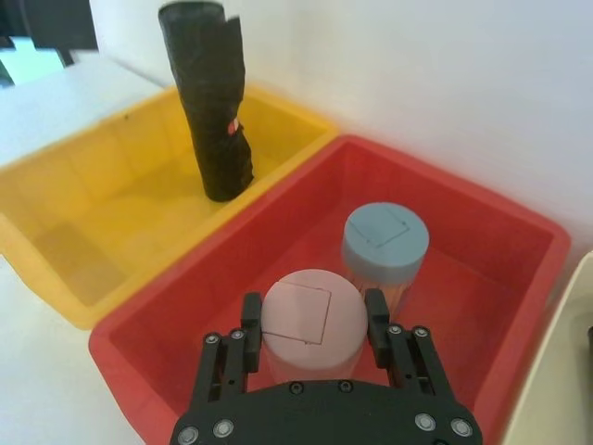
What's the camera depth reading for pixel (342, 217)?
I'd estimate 33.1 centimeters.

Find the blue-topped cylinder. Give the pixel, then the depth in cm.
(384, 245), 20.7 centimeters

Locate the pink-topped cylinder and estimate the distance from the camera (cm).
(310, 321), 16.5 centimeters

